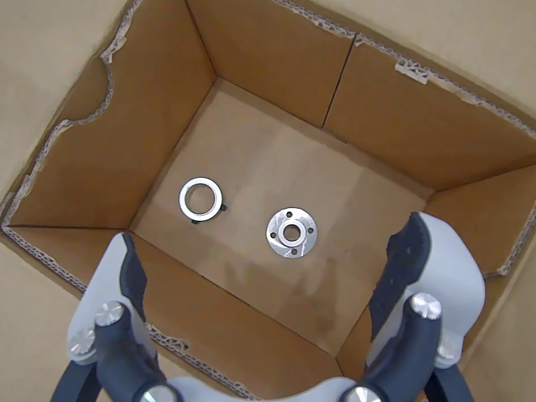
What would you say the width of the round metal flange at (291, 234) is in mm?
Answer: Roughly 58 millimetres.
